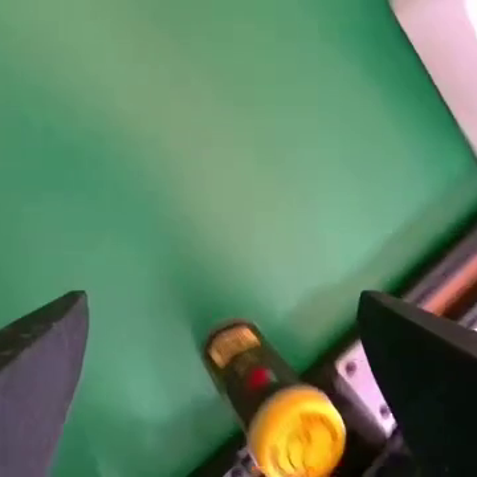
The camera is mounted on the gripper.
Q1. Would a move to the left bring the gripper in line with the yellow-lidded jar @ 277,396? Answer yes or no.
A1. No.

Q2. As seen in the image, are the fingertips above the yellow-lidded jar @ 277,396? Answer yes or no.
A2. Yes.

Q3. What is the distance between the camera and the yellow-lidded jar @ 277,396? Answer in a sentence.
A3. The yellow-lidded jar @ 277,396 lies at roughly 23.1 centimeters from the camera.

